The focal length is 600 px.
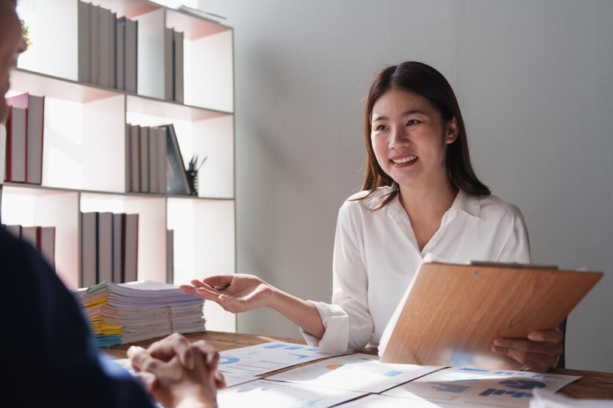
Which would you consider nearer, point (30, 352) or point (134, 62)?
point (30, 352)

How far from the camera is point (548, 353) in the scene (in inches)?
44.1

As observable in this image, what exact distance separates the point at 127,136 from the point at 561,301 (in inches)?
89.2

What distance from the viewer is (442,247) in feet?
5.70

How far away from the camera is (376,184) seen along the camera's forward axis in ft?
6.48

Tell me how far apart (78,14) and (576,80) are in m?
2.13

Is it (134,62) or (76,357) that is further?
(134,62)

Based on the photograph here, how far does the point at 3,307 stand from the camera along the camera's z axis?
400 mm

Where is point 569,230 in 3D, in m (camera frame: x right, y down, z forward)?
(1.08, 0.11, 2.47)

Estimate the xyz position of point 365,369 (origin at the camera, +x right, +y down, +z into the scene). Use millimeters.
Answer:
(115, 324, 1174)

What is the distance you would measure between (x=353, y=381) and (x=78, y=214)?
1.87 meters

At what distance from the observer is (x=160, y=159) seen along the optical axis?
2.99 metres

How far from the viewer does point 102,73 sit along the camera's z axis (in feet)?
9.00

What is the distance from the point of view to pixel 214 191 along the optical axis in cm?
345

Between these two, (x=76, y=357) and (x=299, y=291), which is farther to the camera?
(x=299, y=291)

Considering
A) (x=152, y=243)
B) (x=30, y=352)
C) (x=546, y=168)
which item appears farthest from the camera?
(x=152, y=243)

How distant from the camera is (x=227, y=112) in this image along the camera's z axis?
331 centimetres

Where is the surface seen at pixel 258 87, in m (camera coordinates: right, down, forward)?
(-0.28, -0.68, 3.47)

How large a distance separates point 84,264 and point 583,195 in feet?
6.96

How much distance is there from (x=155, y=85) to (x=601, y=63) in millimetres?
2081

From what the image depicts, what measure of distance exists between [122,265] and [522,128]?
1.90m

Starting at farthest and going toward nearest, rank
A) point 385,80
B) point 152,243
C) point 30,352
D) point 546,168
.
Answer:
point 152,243 > point 546,168 > point 385,80 > point 30,352

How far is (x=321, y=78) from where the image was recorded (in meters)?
3.21
